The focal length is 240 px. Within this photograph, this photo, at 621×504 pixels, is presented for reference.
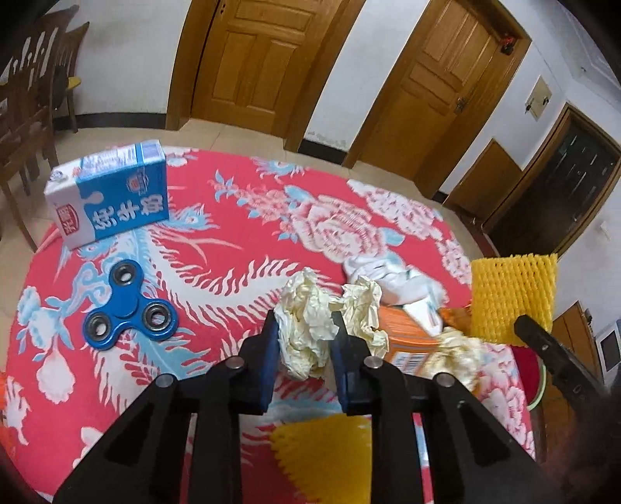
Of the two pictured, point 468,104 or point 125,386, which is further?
point 468,104

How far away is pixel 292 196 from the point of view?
27.5 cm

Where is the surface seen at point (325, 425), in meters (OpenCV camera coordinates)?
(0.009, 0.089, 0.102)

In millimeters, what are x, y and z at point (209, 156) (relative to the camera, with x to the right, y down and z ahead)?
(-129, -131, 274)

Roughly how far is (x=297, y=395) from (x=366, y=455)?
64 mm

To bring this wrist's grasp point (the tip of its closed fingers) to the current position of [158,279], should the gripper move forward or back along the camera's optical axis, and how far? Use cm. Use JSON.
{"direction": "forward", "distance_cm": 2.3}

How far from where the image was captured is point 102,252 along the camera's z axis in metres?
0.143

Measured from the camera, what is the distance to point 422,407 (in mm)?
60

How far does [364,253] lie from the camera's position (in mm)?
254

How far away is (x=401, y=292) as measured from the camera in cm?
15.2

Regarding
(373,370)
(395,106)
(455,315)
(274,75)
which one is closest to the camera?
(373,370)

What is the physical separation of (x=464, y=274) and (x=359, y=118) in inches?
58.28

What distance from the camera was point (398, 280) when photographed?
0.511 ft

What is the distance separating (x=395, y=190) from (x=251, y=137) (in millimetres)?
1201

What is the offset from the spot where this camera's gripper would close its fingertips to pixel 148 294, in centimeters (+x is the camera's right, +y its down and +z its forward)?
(-11.5, -0.7, 1.2)

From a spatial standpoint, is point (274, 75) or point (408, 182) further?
point (408, 182)

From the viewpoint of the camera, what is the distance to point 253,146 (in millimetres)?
1450

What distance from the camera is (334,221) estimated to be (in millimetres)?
271

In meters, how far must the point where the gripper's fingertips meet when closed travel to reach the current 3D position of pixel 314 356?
0.029

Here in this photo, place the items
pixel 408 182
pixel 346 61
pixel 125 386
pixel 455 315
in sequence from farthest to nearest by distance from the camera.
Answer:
pixel 408 182, pixel 346 61, pixel 455 315, pixel 125 386

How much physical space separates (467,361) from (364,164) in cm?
202.9

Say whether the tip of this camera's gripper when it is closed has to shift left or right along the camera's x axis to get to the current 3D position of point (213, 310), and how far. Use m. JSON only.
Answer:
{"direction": "left", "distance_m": 0.066}

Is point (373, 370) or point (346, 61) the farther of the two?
point (346, 61)

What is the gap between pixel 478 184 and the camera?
1843mm

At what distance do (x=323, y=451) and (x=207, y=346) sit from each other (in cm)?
9.6

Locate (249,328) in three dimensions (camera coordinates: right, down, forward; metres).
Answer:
(-0.041, 0.051, 0.158)

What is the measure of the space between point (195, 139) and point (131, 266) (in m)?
1.519
